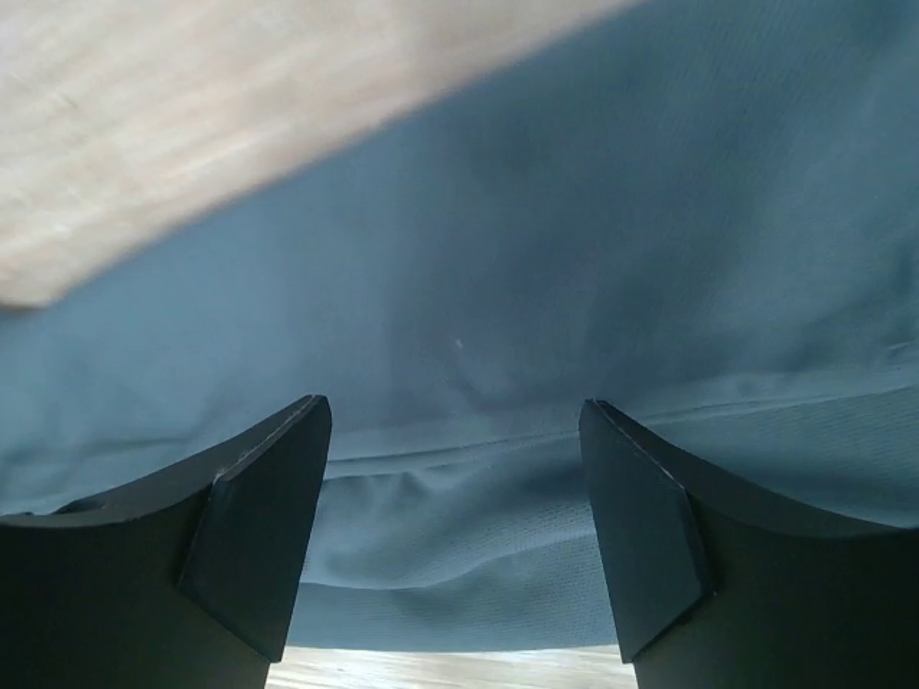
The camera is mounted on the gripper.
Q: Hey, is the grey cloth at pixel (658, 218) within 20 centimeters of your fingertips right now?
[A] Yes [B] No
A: [A]
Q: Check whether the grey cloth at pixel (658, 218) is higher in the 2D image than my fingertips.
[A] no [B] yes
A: [B]
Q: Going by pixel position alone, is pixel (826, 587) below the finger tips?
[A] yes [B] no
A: [A]
